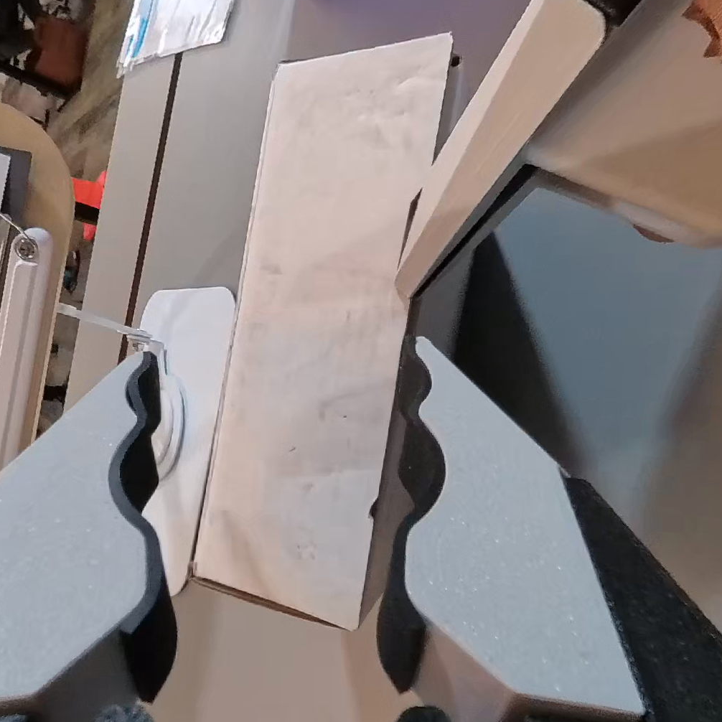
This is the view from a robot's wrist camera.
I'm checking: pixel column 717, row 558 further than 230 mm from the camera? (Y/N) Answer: N.
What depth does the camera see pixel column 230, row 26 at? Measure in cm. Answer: 48.2 cm.
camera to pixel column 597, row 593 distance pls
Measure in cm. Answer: 7.7 cm.
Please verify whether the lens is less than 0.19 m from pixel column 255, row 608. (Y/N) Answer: N.
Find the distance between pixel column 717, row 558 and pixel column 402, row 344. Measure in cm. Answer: 11.5 cm.
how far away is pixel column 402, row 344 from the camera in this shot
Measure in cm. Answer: 13.6 cm.
